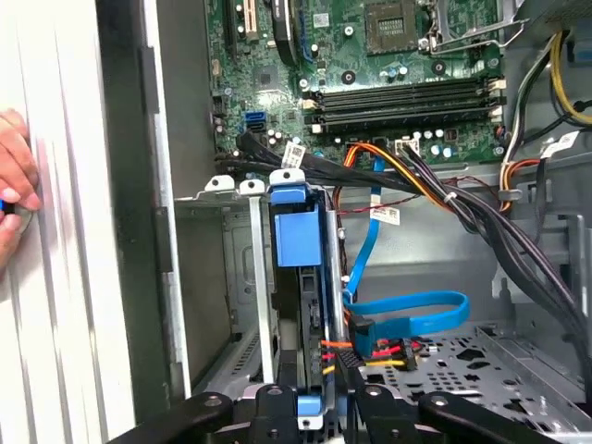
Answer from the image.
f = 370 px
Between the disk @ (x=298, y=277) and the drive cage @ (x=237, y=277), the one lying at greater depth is the drive cage.
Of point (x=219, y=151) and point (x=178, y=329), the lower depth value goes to point (x=178, y=329).
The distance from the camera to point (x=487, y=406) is 8.2in.
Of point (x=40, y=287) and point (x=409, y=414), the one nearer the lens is point (x=409, y=414).
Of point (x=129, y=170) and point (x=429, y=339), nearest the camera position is point (x=129, y=170).
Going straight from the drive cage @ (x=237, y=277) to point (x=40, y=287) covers 8.2in.
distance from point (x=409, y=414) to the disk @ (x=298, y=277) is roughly 3.5in
